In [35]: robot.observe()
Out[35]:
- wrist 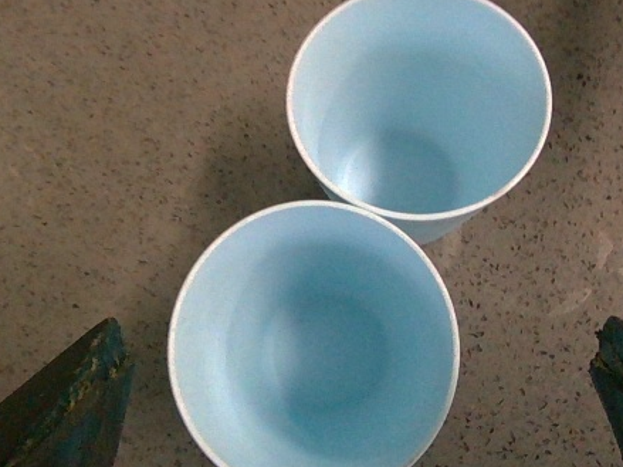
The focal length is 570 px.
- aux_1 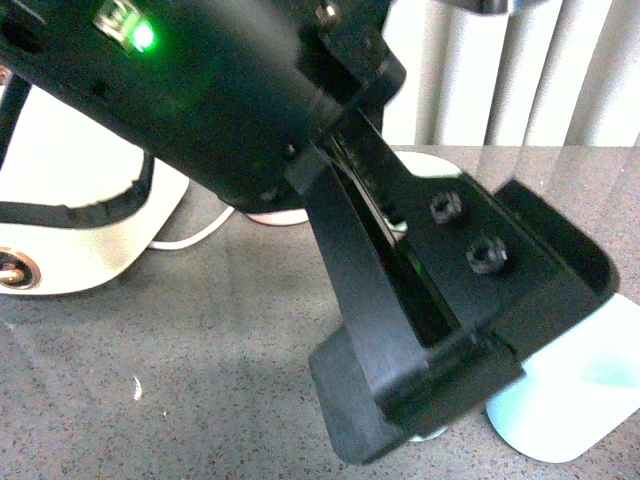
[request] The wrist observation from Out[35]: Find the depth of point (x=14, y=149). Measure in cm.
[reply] 26.2cm
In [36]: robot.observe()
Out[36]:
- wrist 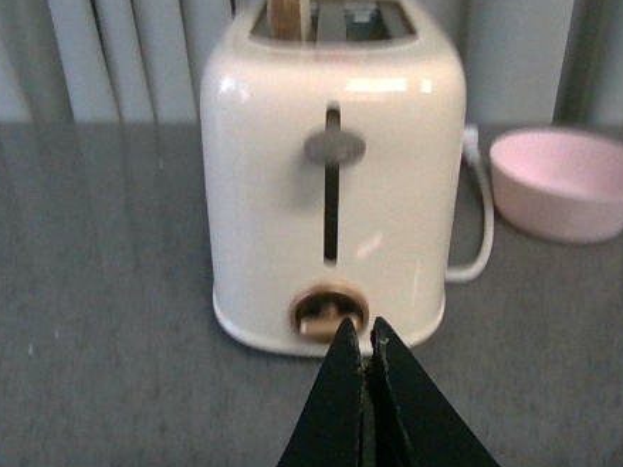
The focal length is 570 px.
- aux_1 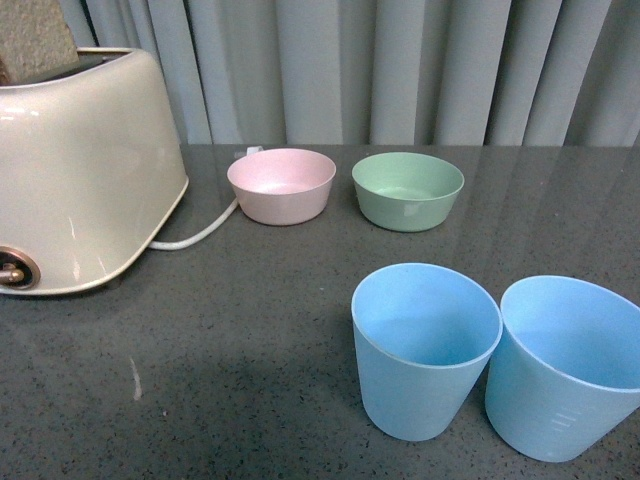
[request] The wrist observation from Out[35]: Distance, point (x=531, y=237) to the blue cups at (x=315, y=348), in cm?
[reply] 9.9cm
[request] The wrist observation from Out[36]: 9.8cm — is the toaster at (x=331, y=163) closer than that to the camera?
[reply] No
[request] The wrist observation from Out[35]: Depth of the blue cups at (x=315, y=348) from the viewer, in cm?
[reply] 22.7cm
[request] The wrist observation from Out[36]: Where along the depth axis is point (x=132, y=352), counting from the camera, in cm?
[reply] 31.6cm
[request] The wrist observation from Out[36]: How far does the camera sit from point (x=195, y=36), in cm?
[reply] 57.3cm
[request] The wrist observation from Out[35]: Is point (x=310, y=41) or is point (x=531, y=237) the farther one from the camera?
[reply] Point (x=531, y=237)
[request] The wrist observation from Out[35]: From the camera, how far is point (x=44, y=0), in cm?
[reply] 28.1cm
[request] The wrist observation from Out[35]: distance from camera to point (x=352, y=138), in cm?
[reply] 23.0cm
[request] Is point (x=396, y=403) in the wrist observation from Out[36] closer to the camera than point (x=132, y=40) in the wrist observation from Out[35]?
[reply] Yes
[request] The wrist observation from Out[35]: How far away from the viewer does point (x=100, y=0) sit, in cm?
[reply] 27.8cm
